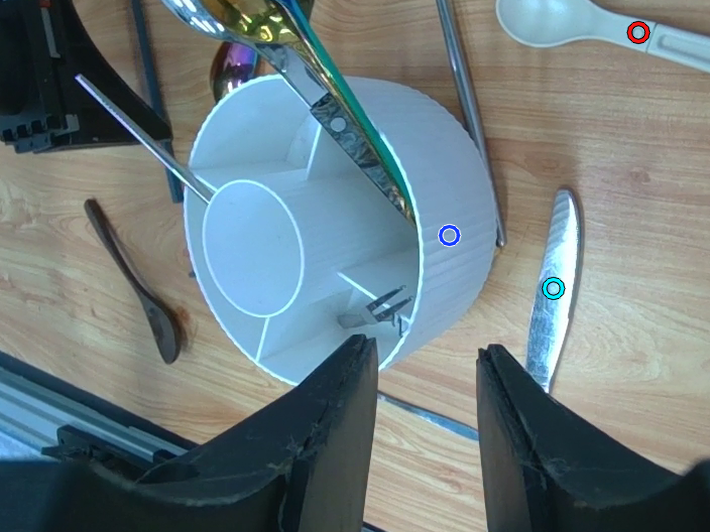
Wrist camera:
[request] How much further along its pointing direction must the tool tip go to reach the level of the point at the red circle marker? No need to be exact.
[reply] roughly 18 centimeters
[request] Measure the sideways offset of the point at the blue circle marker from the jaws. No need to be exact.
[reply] right by 1 centimeter
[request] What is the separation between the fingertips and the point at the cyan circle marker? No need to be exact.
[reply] roughly 20 centimeters
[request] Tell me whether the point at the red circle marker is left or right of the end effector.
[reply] right
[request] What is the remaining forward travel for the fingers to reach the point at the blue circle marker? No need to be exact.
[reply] roughly 11 centimeters
